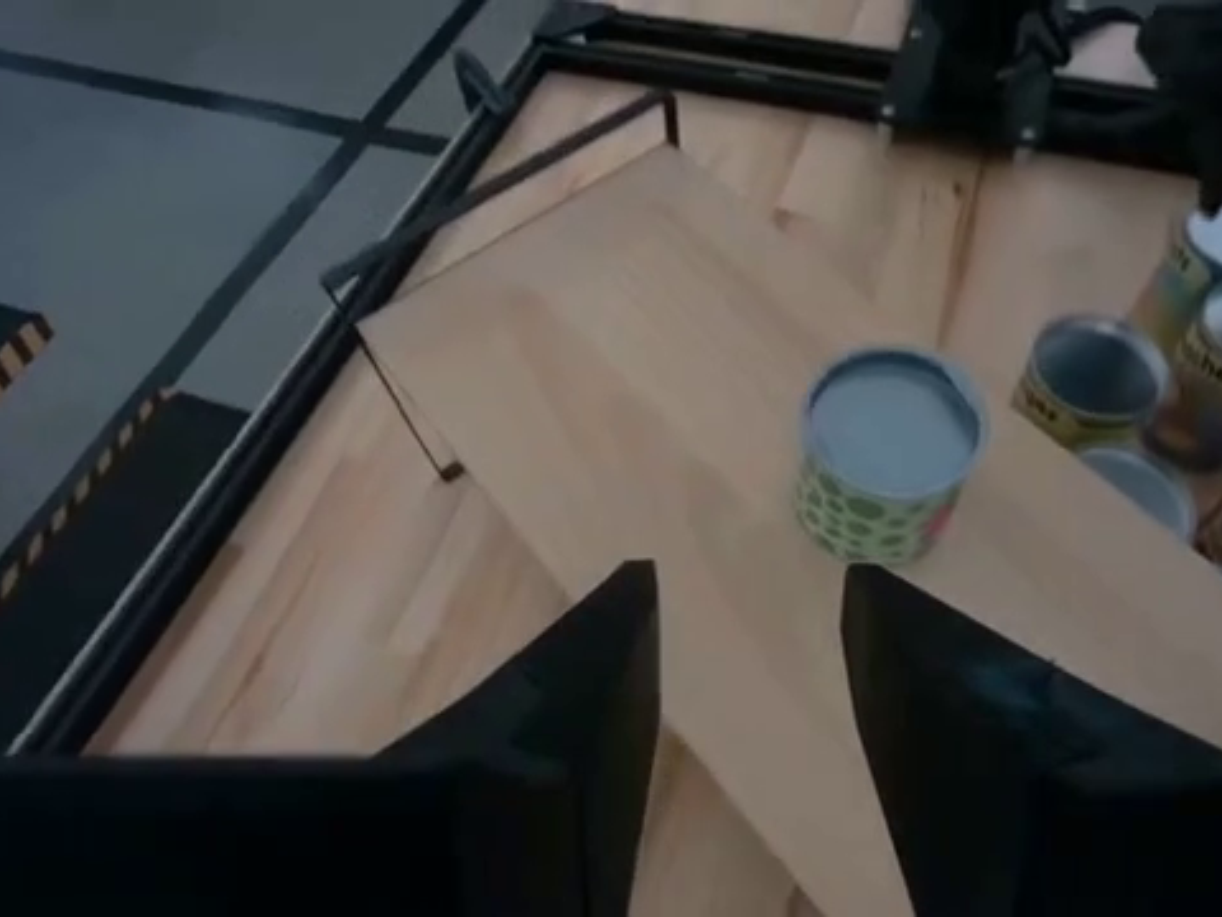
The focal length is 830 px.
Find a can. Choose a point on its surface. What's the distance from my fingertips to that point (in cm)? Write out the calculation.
Where the fingertips would meet: pixel (767, 611), depth ≈ 11.0 cm
Can: pixel (897, 424), depth ≈ 29.1 cm
Ahead = object depth − fingertip depth = 29.1 − 11.0 = 18.1 cm
Right of the fingertips ≈ 6.3 cm
Down from the fingertips ≈ -3.4 cm
Straight-line distance = √(ahead² + right² + down²) = √(18.1² + 6.3² + (-3.4)²) = 19.5 cm
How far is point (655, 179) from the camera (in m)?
0.442
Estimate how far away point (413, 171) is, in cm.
196.9
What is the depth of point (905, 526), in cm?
28.9
